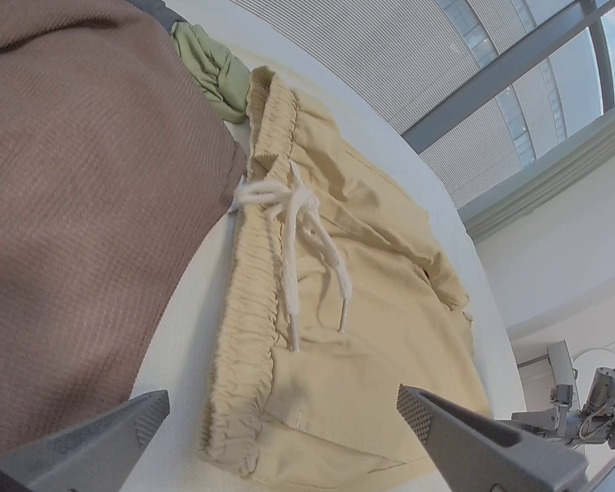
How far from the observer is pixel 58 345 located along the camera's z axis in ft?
0.176

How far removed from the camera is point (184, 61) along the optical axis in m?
0.179

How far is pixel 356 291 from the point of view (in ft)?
0.671

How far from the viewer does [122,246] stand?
8.4 centimetres

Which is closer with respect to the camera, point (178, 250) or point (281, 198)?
point (178, 250)

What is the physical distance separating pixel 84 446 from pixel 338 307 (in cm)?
16.6

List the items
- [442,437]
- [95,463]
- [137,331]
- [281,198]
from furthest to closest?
[281,198], [137,331], [442,437], [95,463]

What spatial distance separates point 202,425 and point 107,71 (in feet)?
0.633

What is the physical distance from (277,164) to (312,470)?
186 mm

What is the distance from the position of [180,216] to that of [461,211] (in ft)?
6.639

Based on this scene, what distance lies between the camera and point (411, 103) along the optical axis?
1.266m

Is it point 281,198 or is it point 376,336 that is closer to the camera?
point 281,198

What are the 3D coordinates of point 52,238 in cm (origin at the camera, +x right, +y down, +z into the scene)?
(-9.3, -0.5, 6.2)

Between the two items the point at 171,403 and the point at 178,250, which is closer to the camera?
the point at 171,403

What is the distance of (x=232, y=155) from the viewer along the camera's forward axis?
167 millimetres

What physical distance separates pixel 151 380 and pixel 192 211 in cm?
8.6

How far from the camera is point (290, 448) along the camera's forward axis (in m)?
0.101

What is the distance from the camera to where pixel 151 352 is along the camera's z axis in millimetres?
90

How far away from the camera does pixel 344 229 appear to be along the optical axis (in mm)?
205

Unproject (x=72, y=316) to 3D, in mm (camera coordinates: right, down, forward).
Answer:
(-83, 23, 61)

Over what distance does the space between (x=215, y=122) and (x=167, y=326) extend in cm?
14.6

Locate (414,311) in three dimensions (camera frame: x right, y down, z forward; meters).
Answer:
(0.122, 0.072, 0.263)

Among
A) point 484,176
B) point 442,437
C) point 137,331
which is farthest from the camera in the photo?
point 484,176
